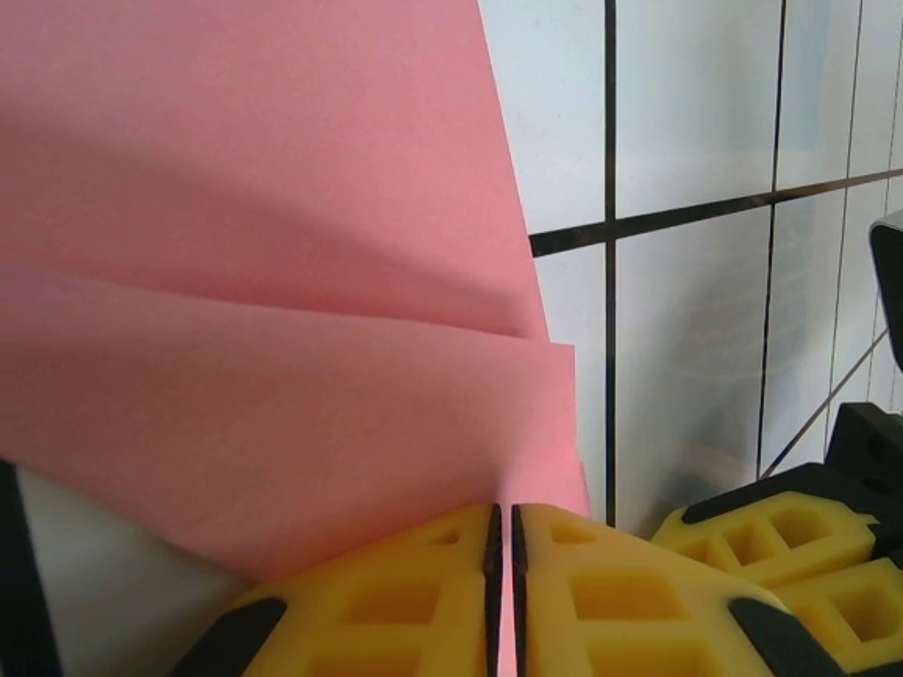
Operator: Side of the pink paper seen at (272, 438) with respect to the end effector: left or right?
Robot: Looks like left.
